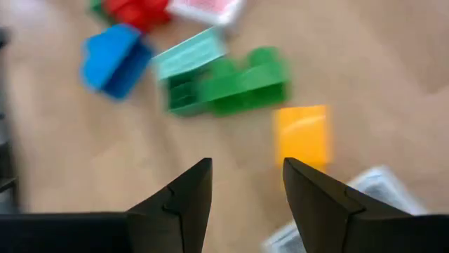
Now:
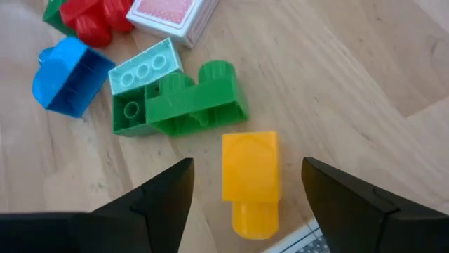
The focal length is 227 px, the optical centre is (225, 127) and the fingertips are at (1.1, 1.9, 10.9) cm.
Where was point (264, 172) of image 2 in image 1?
[315, 141]
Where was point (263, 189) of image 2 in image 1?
[317, 154]
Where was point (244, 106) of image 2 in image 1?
[289, 86]
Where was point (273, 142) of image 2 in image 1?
[324, 114]
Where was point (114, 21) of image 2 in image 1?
[156, 11]
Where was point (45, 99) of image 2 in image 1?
[97, 82]
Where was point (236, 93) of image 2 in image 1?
[283, 75]
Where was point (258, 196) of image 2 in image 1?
[313, 159]
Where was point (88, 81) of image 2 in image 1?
[130, 68]
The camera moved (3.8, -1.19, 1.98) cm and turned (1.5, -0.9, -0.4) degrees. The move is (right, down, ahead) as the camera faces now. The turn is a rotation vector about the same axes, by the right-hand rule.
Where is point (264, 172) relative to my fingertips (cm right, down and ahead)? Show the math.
Match in image 1: (315, 141)
Lens distortion: small
Corrected for the turn = (315, 141) rotated by (-1.5, 0.9, 0.4) degrees = (319, 148)
Shift in x = 319 - 264 = 55 px
Pixels from centre = 319 - 225 = 94 px
Depth = (focal length * move right - pixels from centre * move ahead) / shift = (227 * 3.8 - 94 * 1.98) / 55 = (862.6 - 186.12) / 55 = 676.48 / 55 = 12.3 cm
Right of the camera = (x - centre x) * depth / focal length = (264 - 225) * 12.3 / 227 = 2.1 cm
Down from the camera = (y - centre y) * depth / focal length = (172 - 127) * 12.3 / 227 = 2.4 cm
Offset = (right, down, depth) - fingertips = (2.1, 2.4, 12.3) - (1.1, 1.9, 10.9) = (1.0, 0.5, 1.4) cm
If I closed now, would that point be between the fingertips? maybe
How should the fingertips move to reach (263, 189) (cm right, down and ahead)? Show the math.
Match in image 1: (317, 154)
Lens distortion: small
Corrected for the turn = (317, 154) rotated by (-1.5, 0.9, 0.4) degrees = (321, 161)
Shift in x = 321 - 263 = 58 px
Pixels from centre = 321 - 225 = 96 px
Depth = (focal length * move right - pixels from centre * move ahead) / shift = (227 * 3.8 - 96 * 1.98) / 58 = (862.6 - 190.08) / 58 = 672.52 / 58 = 11.6 cm
Right of the camera = (x - centre x) * depth / focal length = (263 - 225) * 11.6 / 227 = 1.9 cm
Down from the camera = (y - centre y) * depth / focal length = (189 - 127) * 11.6 / 227 = 3.2 cm
Offset = (right, down, depth) - fingertips = (1.9, 3.2, 11.6) - (1.1, 1.9, 10.9) = (0.8, 1.3, 0.7) cm
If I closed now, would that point be between the fingertips? maybe
